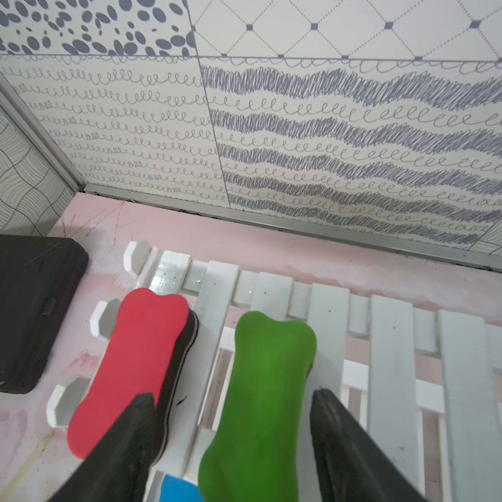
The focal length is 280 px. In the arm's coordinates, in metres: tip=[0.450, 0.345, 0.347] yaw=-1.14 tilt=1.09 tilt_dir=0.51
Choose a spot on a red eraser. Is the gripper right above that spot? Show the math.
Red eraser: pixel (136, 365)
Going straight down, the gripper lands at: (233, 409)
Error right in the picture ~ -0.047 m
Error up in the picture ~ 0.018 m
Picture right, in the arm's axes = (cos(yaw), sin(yaw)) = (cos(-1.14), sin(-1.14)) = (0.418, -0.909)
Picture up, in the arm's axes = (-sin(yaw), cos(yaw)) = (0.909, 0.418)
Move = error right * picture right + error up * picture up = -0.047 * (0.418, -0.909) + 0.018 * (0.909, 0.418) = (-0.003, 0.050) m
New position = tip + move = (0.450, 0.345) + (-0.003, 0.050) = (0.447, 0.395) m
Length of the move = sqrt((-0.003)**2 + 0.050**2) = 0.050 m
Lined up (within 0.02 m)? 0.050 >= 0.02, so no
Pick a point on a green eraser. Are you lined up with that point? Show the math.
Green eraser: pixel (262, 391)
Going straight down, the gripper lands at: (233, 409)
Error right in the picture ~ 0.011 m
Error up in the picture ~ 0.005 m
Picture right, in the arm's axes = (cos(yaw), sin(yaw)) = (cos(-1.14), sin(-1.14)) = (0.418, -0.909)
Picture up, in the arm's axes = (-sin(yaw), cos(yaw)) = (0.909, 0.418)
Move = error right * picture right + error up * picture up = 0.011 * (0.418, -0.909) + 0.005 * (0.909, 0.418) = (0.009, -0.008) m
New position = tip + move = (0.450, 0.345) + (0.009, -0.008) = (0.459, 0.337) m
Length of the move = sqrt(0.009**2 + (-0.008)**2) = 0.012 m
Lined up (within 0.02 m)? 0.012 < 0.02, so yes
